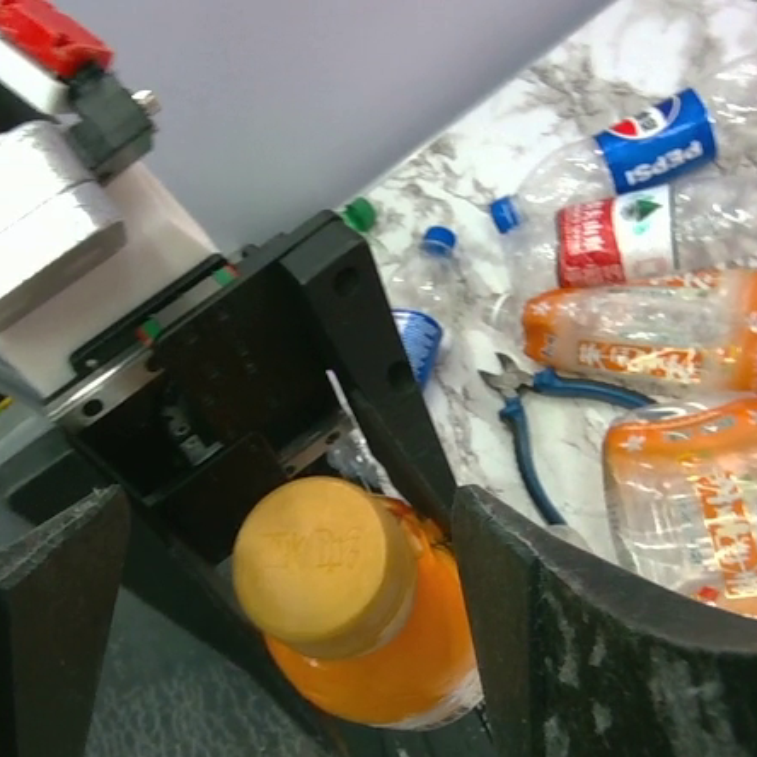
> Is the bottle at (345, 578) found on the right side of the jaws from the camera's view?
Yes.
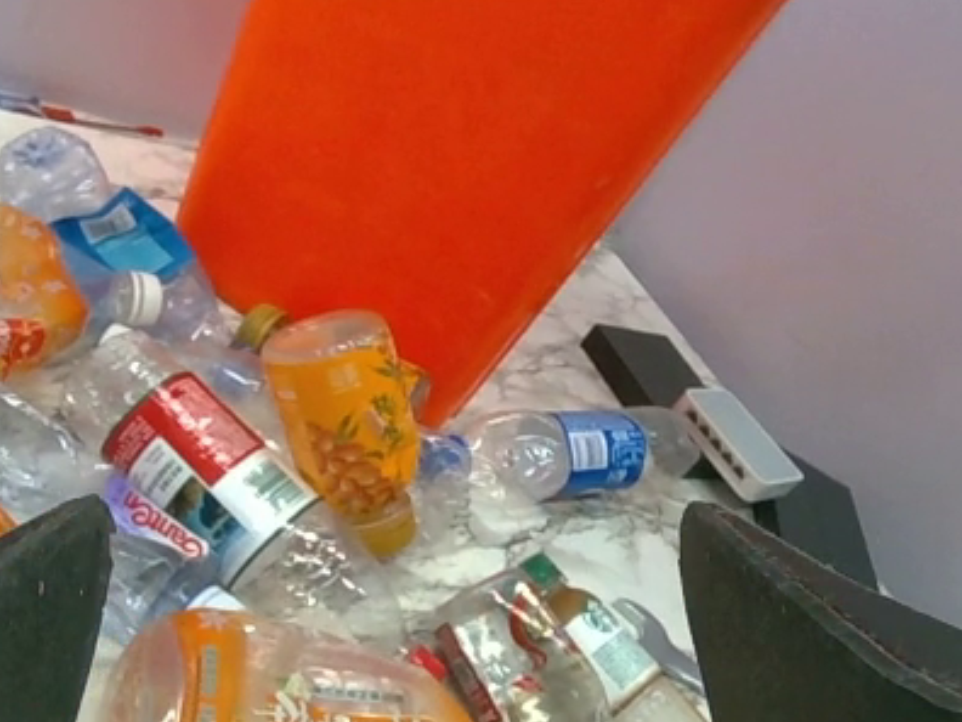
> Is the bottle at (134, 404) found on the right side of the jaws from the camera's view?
No.
